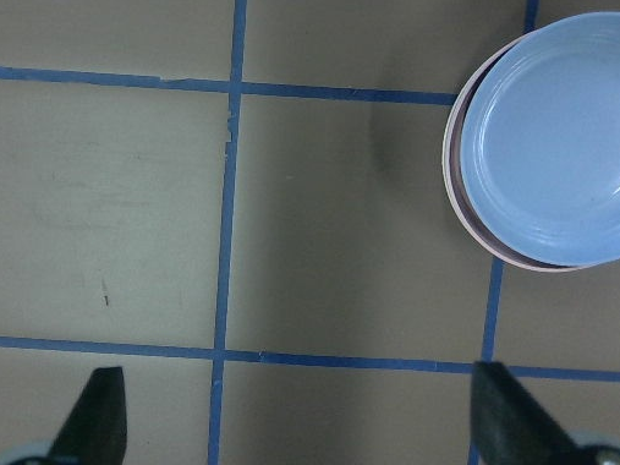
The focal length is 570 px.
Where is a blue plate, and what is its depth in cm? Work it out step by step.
Pixel: (549, 133)
Endpoints: (549, 26), (549, 262)
Span in the image = 262 - 26 = 236 px
True span ≈ 19.2 cm
Depth = focal length × true span / span in the image = 570 × 19.2 / 236 = 46.4 cm
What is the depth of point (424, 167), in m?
0.49
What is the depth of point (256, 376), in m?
0.52
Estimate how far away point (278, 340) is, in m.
0.51
